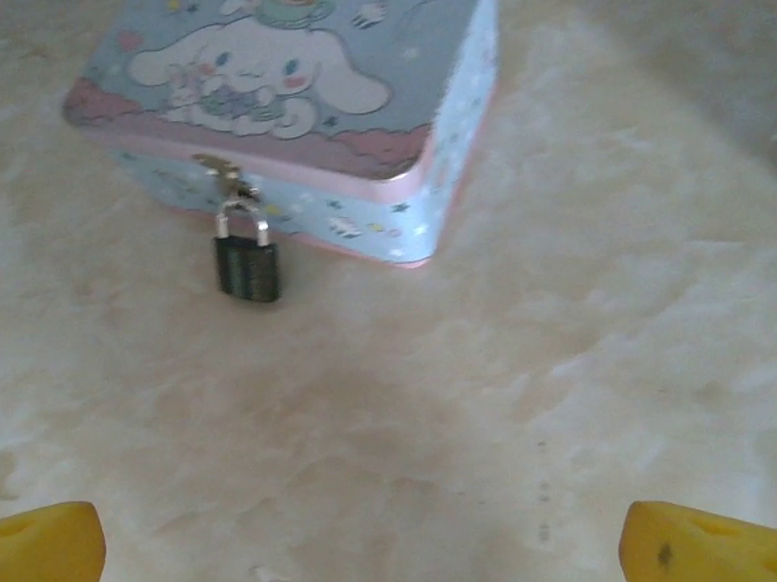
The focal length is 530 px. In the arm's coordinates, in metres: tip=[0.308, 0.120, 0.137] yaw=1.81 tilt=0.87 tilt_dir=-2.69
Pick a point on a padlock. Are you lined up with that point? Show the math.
Padlock: pixel (247, 267)
Where the gripper would land if lowered vertically: (442, 539)
Offset right in the picture ≈ -0.081 m
Offset up in the picture ≈ 0.120 m
Picture right, in the arm's axes = (cos(yaw), sin(yaw)) = (cos(1.81), sin(1.81)) = (-0.237, 0.972)
Picture up, in the arm's axes = (-sin(yaw), cos(yaw)) = (-0.972, -0.237)
Move = offset right × picture right + offset up × picture up = -0.081 × (-0.237, 0.972) + 0.120 × (-0.972, -0.237) = (-0.097, -0.107) m
Goal = tip + move = (0.308, 0.120) + (-0.097, -0.107) = (0.211, 0.013) m
Distance to move = √((-0.097)² + (-0.107)²) = 0.144 m
Lined up (within 0.02 m)? 0.144 ≥ 0.02, so no
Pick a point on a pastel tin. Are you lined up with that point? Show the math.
Pastel tin: pixel (292, 94)
Where the gripper would land if lowered vertically: (442, 539)
Offset right in the picture ≈ -0.040 m
Offset up in the picture ≈ 0.165 m
Picture right, in the arm's axes = (cos(yaw), sin(yaw)) = (cos(1.81), sin(1.81)) = (-0.237, 0.972)
Picture up, in the arm's axes = (-sin(yaw), cos(yaw)) = (-0.972, -0.237)
Move = offset right × picture right + offset up × picture up = -0.040 × (-0.237, 0.972) + 0.165 × (-0.972, -0.237) = (-0.151, -0.078) m
Goal = tip + move = (0.308, 0.120) + (-0.151, -0.078) = (0.157, 0.042) m
Distance to move = √((-0.151)² + (-0.078)²) = 0.170 m
Lined up (within 0.02 m)? 0.170 ≥ 0.02, so no
